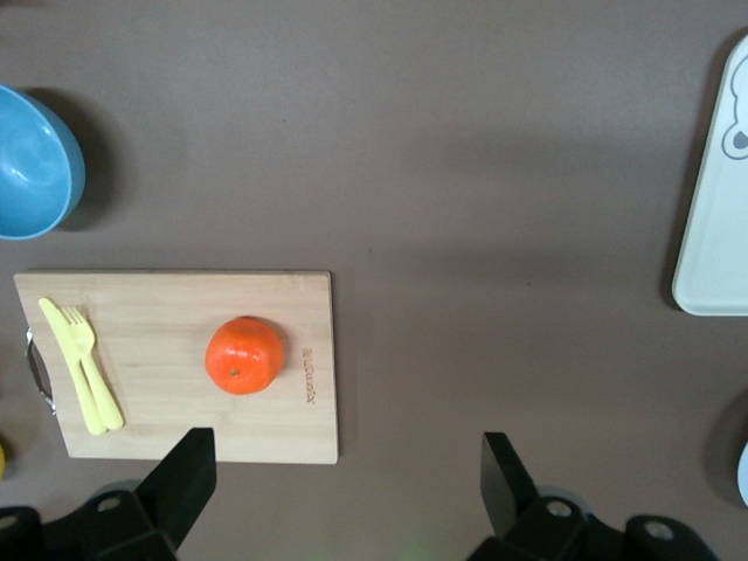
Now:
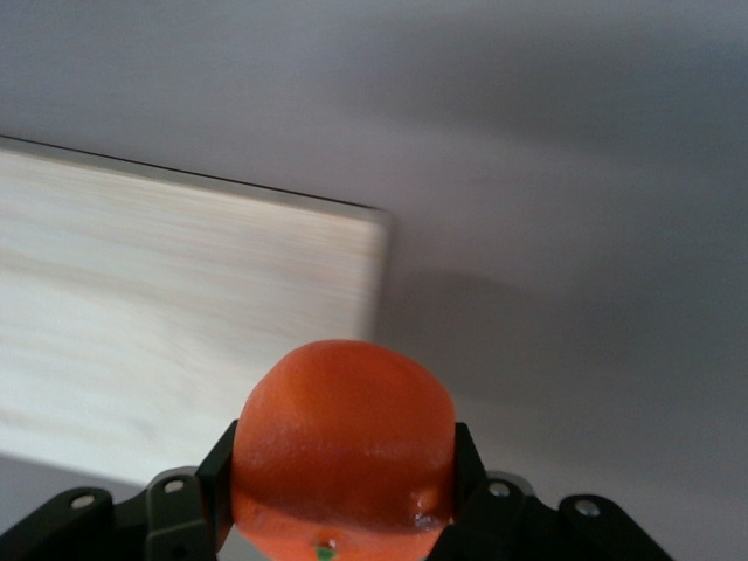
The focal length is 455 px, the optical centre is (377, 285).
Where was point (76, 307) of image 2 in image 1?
[189, 346]
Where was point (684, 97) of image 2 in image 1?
[430, 206]
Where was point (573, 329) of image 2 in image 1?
[426, 308]
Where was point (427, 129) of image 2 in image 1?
[339, 234]
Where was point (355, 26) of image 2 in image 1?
[304, 202]
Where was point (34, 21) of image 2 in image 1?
[177, 221]
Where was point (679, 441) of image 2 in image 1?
[499, 358]
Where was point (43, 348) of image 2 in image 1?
[169, 375]
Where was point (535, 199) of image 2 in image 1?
[390, 253]
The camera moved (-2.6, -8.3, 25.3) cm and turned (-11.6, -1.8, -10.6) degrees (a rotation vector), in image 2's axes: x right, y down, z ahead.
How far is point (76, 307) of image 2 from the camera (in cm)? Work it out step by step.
Match in image 1: (189, 346)
Lens distortion: small
Corrected for the turn = (189, 346) rotated by (11.6, 1.8, 10.6) degrees = (206, 220)
Parallax in x = 206 - 76 = 130 px
Pixels from centre = 206 - 377 = -171 px
Depth = (focal length * move right - pixels from centre * move ahead) / parallax = (455 * (-2.6) - (-171) * 25.3) / 130 = (-1183 - (-4326.3)) / 130 = 3143.3 / 130 = 24.2 cm
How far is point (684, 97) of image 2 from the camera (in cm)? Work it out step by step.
Match in image 1: (430, 206)
Lens distortion: small
Corrected for the turn = (430, 206) rotated by (11.6, 1.8, 10.6) degrees = (471, 120)
Parallax in x = 471 - 684 = -213 px
Pixels from centre = 471 - 377 = 94 px
Depth = (focal length * move right - pixels from centre * move ahead) / parallax = (455 * (-2.6) - 94 * 25.3) / (-213) = (-1183 - 2378.2) / (-213) = -3561.2 / (-213) = 16.7 cm
